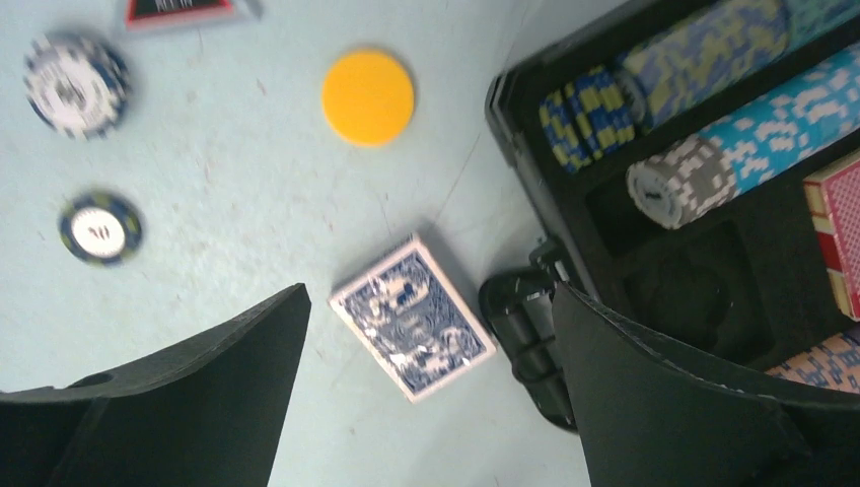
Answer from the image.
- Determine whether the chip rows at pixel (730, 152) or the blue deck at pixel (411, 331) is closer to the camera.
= chip rows
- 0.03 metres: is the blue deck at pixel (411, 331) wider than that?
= yes
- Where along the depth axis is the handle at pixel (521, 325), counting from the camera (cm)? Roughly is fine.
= 27
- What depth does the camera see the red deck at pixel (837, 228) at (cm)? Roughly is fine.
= 23
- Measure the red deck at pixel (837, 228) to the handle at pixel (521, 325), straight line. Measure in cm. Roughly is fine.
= 17
